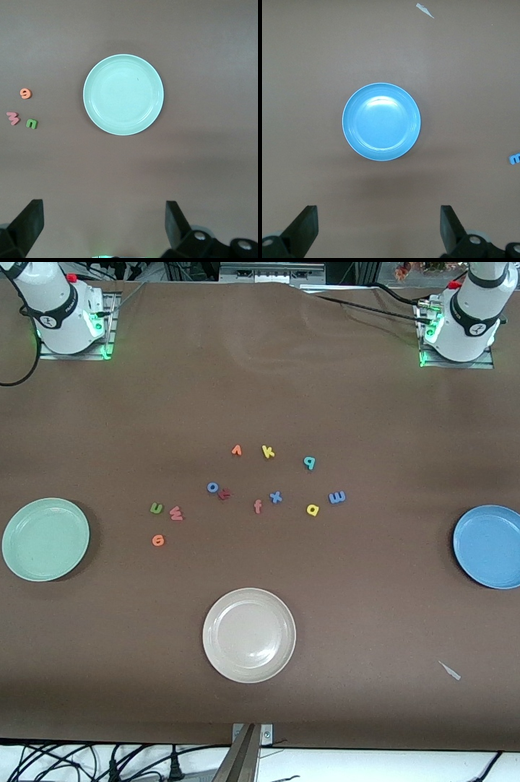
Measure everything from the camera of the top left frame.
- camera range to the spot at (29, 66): 0.511m
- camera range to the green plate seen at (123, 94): 0.533m
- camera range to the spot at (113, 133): 0.537m
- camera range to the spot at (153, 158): 0.577m
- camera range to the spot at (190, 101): 0.548m
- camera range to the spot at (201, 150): 0.578m
